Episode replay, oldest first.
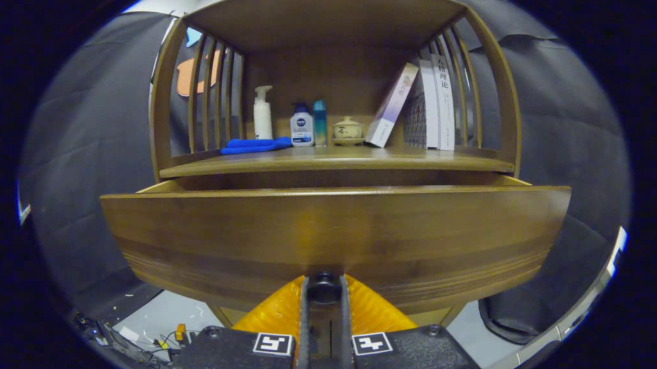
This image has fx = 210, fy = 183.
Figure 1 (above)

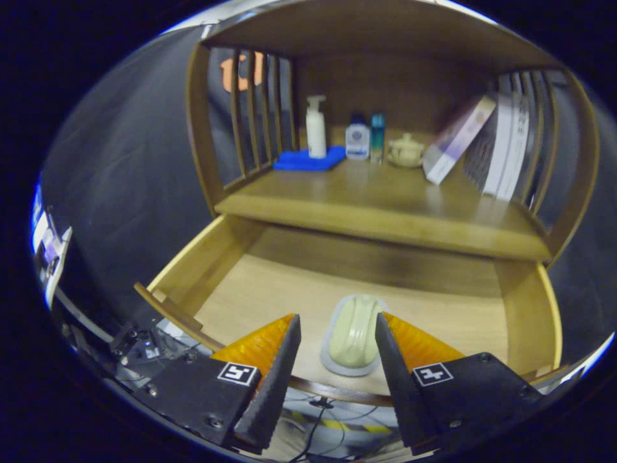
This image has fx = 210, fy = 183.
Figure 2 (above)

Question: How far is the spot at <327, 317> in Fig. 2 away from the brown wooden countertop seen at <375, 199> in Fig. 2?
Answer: Approximately 206 mm.

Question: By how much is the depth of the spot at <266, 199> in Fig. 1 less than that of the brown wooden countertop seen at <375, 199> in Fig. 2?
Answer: 174 mm.

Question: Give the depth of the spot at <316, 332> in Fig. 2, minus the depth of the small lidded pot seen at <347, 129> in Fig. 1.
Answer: -240 mm.

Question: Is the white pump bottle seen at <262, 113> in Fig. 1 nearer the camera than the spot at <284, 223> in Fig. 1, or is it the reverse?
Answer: The spot at <284, 223> in Fig. 1.

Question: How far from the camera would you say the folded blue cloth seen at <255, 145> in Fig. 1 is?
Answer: Approximately 432 mm.

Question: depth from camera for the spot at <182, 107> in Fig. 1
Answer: Approximately 808 mm.

